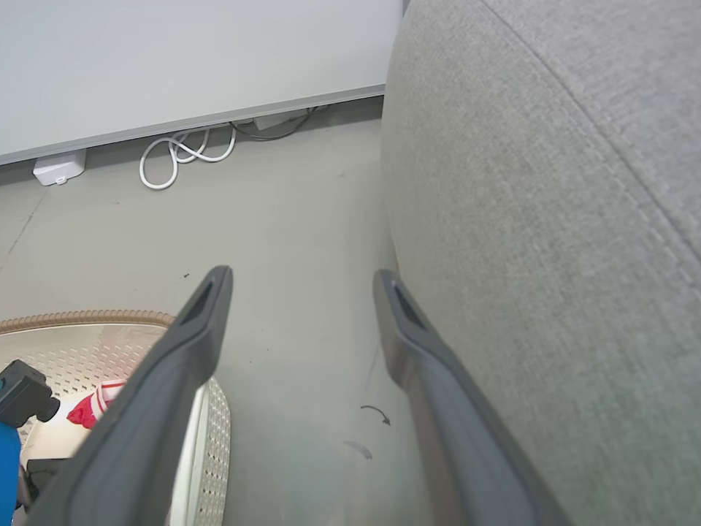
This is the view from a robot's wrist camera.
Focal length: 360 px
Depth of the seat located at (571, 220) from the viewer? No need to be exact.
5 inches
Could you estimate how far point (575, 448) is from the camera? No need to be exact.
4 inches
Between point (139, 409) and point (342, 315), which is at greater depth?
point (342, 315)
Say the depth of point (645, 283). No need to be exact.
4 inches
Please tell me whether point (587, 231) or point (282, 174) is farther from the camera.
point (282, 174)
Q: distance between the seat located at (571, 220) and point (140, 44)? No need to be exact.
25 inches
